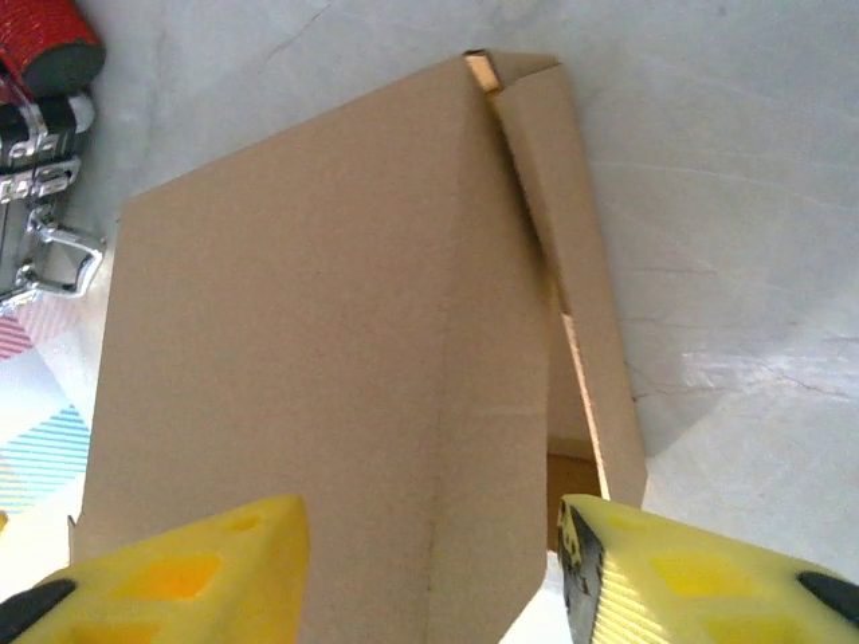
> Panning which way, left or right, would carry the red roll out of view before it ever reaches the centre?
right
> Suppose the red roll gets nudged to the right in the picture; would it end up more centred?
yes
